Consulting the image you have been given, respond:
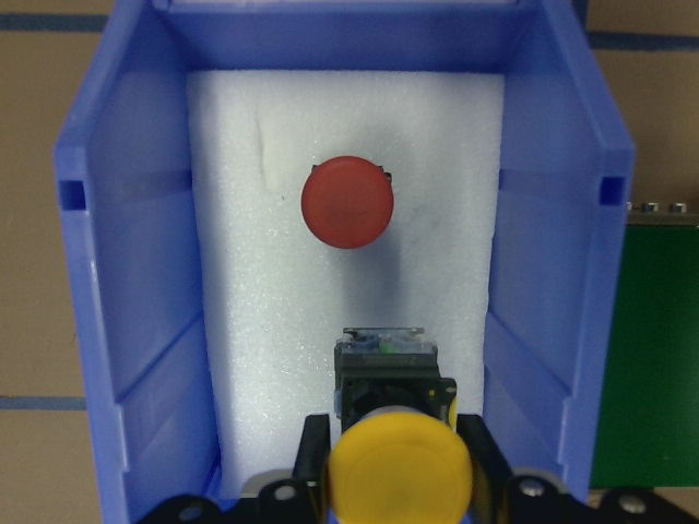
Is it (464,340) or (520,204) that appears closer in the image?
(520,204)

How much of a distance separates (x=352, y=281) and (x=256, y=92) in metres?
0.121

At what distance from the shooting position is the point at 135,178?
22.6cm

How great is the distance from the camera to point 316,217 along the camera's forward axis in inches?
8.70

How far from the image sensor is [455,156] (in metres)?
0.289

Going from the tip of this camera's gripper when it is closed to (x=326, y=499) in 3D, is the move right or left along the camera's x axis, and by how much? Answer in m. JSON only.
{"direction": "left", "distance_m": 0.019}

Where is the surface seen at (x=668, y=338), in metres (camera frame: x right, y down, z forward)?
(0.176, 0.042, 0.281)

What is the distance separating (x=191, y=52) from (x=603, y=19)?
0.798 ft

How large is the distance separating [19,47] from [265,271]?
20.1 cm

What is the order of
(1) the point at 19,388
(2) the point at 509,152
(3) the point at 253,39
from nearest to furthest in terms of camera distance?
(3) the point at 253,39, (2) the point at 509,152, (1) the point at 19,388

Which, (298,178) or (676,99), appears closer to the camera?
(298,178)

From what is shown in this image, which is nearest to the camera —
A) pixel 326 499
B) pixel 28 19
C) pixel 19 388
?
pixel 326 499

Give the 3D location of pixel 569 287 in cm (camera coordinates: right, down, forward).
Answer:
(9.0, 1.0, 21.0)

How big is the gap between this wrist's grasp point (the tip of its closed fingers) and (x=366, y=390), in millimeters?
19

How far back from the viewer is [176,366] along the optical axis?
10.66 inches

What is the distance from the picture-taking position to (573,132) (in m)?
0.206

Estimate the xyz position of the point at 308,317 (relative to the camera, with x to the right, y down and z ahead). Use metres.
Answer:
(-0.027, 0.032, 0.309)

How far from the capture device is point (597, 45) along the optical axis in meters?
0.310

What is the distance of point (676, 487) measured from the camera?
0.298 m

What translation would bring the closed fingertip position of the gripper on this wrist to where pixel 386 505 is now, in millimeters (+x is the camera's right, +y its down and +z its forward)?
(-4, 4, -31)

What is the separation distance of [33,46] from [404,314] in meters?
0.277

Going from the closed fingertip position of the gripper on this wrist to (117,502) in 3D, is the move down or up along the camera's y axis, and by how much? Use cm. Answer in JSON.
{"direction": "down", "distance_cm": 4.7}

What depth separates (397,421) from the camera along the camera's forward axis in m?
0.131

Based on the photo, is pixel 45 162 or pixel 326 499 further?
pixel 45 162

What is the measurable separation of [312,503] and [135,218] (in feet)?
0.529

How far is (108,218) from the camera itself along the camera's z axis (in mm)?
203

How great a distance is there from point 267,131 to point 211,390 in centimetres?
16.6
